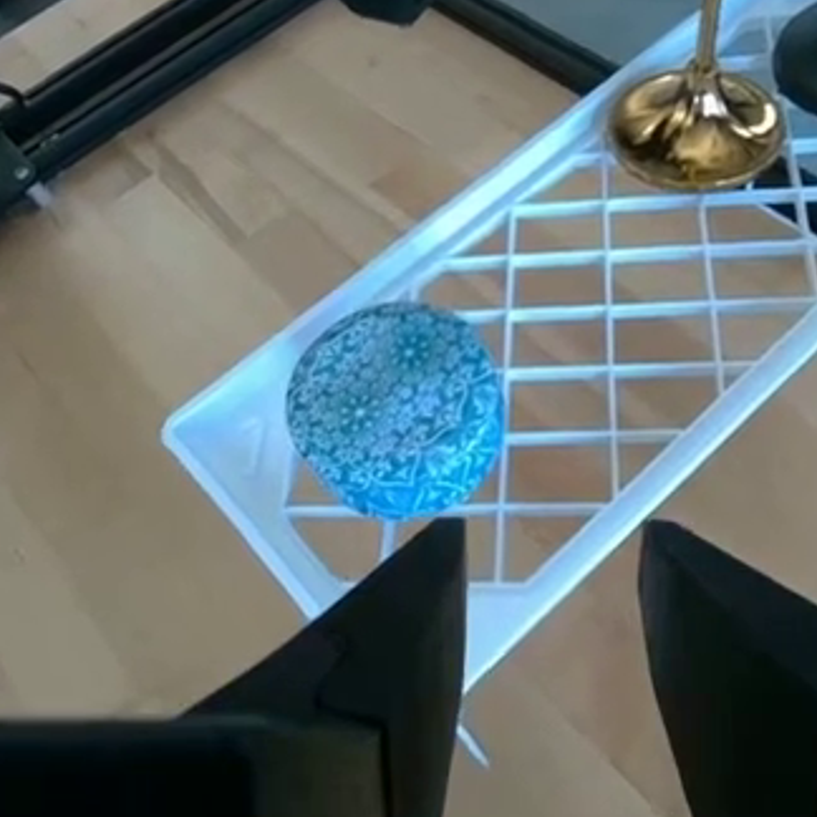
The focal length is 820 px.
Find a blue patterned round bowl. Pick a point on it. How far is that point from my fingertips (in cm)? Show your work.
Where the fingertips would meet: pixel (565, 557), depth: about 10.9 cm
Blue patterned round bowl: pixel (397, 407), depth: about 22.9 cm
Ahead = object depth - fingertip depth = 22.9 - 10.9 = 12.0 cm
Right of the fingertips: about -3.5 cm
Down from the fingertips: about -2.1 cm
Straight-line distance = sqrt(ahead^2 + right^2 + down^2) = sqrt(12.0^2 + (-3.5)^2 + (-2.1)^2) = 12.7 cm
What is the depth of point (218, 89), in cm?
60.8
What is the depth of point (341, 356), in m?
0.240
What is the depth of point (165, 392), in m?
0.477
